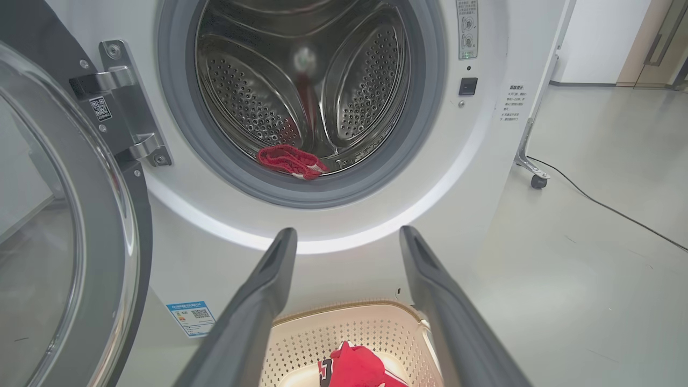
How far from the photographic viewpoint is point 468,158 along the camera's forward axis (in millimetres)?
352

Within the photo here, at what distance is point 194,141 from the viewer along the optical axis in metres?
0.30

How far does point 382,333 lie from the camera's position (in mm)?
415

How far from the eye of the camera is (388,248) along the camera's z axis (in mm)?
418

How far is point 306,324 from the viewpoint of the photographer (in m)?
0.42

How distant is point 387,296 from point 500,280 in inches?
14.90

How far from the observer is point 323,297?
1.568 ft

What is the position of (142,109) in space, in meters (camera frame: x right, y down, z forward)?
(-0.207, -0.098, 0.263)

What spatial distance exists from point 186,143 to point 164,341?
359 millimetres

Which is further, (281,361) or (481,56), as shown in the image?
(281,361)

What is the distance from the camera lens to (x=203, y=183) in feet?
1.07

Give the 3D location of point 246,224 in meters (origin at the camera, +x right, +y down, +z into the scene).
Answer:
(-0.135, 0.028, 0.365)

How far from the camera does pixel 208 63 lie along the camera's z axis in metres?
0.30

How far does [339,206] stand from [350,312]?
0.581 feet

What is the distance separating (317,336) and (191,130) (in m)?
0.36

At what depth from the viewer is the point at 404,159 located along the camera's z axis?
346mm

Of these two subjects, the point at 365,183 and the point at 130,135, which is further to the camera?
the point at 365,183

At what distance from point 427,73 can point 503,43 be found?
8.2 centimetres

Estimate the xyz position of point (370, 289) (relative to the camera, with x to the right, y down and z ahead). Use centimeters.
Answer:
(4.7, 15.5, 47.9)

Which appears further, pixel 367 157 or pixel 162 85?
pixel 367 157
